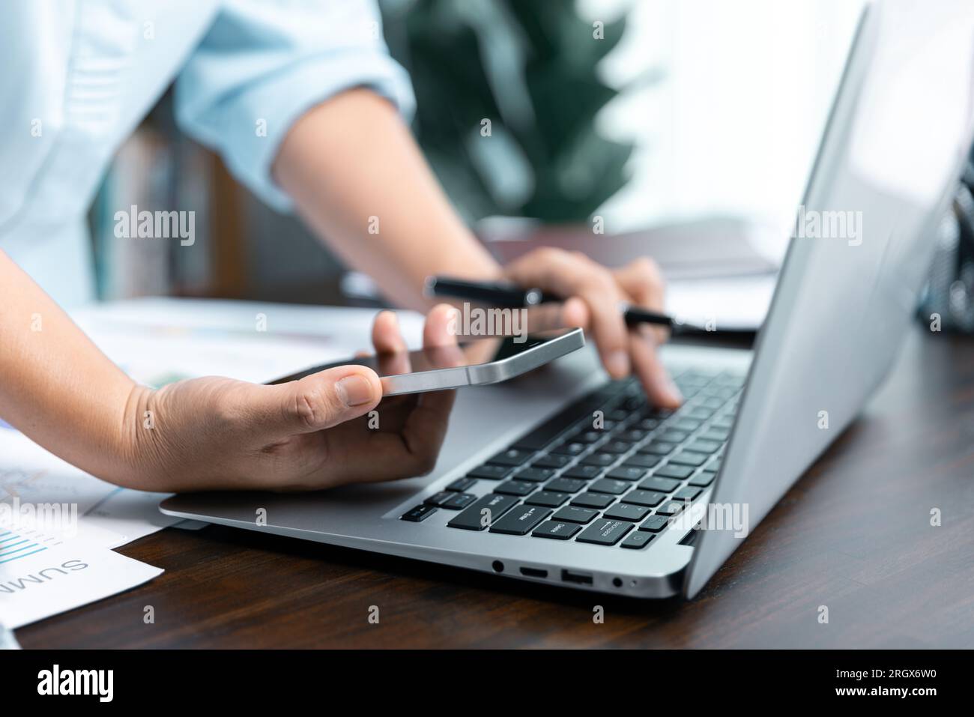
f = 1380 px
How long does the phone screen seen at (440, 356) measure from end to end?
12.9 centimetres
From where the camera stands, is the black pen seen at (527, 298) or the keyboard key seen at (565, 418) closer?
the keyboard key
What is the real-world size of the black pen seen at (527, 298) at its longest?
15.6 centimetres
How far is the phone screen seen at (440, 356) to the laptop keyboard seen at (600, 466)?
8.3 centimetres
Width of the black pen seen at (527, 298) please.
1.0 centimetres
